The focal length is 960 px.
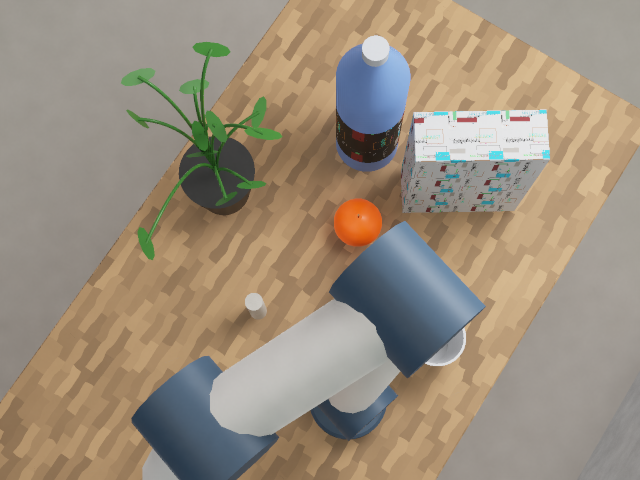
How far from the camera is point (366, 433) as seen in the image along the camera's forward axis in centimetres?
122.9

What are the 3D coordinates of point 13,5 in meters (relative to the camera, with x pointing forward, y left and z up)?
(2.393, 0.766, 0.586)

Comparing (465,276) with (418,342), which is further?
(465,276)

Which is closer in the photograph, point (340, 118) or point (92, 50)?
point (340, 118)

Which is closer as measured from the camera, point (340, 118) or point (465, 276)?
point (340, 118)

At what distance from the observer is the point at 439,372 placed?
4.189ft

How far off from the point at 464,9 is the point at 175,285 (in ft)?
1.896

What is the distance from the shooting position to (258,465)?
125.3cm

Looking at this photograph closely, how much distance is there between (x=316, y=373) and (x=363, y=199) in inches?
24.57

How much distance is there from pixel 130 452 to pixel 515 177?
611 mm

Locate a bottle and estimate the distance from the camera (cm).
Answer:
(370, 104), 110.9 cm

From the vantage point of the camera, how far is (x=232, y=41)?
2361 mm

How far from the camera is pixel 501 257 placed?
1312 mm

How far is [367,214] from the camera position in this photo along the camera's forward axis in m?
1.268

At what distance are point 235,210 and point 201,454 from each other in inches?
25.41

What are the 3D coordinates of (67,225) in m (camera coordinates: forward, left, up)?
(2.259, 0.596, 0.034)

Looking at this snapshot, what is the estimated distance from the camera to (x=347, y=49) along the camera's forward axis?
1.386 meters

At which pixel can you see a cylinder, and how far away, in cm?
(255, 306), 122.4 cm

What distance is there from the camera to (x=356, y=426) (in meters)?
1.074
